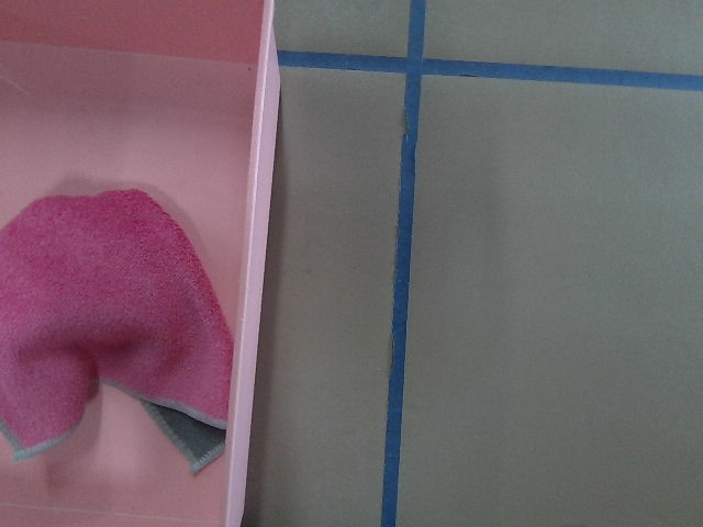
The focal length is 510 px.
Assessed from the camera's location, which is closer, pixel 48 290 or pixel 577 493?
pixel 48 290

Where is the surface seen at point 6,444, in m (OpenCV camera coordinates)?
(-0.231, 0.121, 0.336)

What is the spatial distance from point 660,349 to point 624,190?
11.1 centimetres

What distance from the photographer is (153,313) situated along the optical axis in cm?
30.5

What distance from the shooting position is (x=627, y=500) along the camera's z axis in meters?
0.344

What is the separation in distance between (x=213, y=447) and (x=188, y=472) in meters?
0.025

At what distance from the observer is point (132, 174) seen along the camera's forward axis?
0.335 m

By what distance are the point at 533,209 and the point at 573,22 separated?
0.418 ft

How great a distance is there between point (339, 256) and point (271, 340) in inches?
2.87

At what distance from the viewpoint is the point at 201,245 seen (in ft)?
1.108

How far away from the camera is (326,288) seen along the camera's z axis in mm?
340

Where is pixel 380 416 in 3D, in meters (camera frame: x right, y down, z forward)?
(0.019, 0.104, 0.342)

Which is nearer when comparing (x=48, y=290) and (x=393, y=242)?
(x=48, y=290)

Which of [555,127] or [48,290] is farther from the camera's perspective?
[555,127]

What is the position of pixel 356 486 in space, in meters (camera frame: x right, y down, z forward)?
(0.002, 0.152, 0.342)

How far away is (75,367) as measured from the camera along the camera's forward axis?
11.91 inches

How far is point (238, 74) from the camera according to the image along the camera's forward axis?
334 millimetres

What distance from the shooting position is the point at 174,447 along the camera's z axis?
33.9 centimetres

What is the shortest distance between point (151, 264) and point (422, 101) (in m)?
0.202

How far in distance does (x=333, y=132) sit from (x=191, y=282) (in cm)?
13.4

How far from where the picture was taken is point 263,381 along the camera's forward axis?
1.118ft
